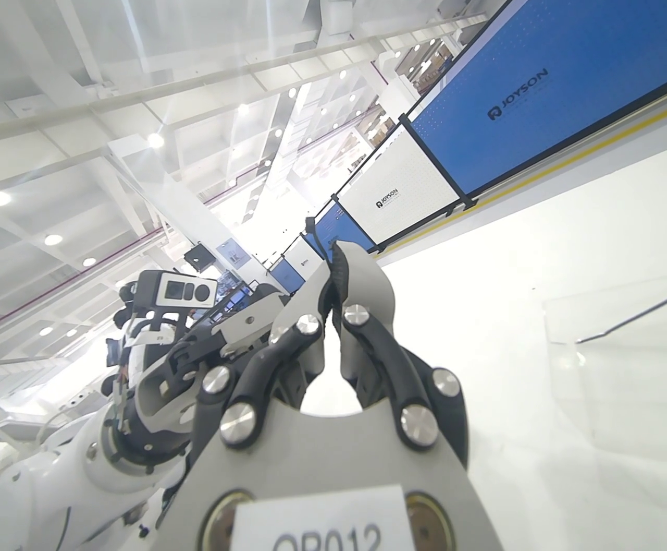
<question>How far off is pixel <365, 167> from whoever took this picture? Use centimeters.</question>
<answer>262.3 cm.</answer>
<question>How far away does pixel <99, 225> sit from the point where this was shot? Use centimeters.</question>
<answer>551.7 cm.</answer>
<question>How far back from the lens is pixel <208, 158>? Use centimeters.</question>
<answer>618.6 cm.</answer>
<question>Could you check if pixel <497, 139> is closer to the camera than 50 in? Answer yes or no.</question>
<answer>No.</answer>
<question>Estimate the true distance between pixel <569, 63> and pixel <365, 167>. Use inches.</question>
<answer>64.3 in.</answer>
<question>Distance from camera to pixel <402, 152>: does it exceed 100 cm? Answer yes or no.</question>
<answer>Yes.</answer>
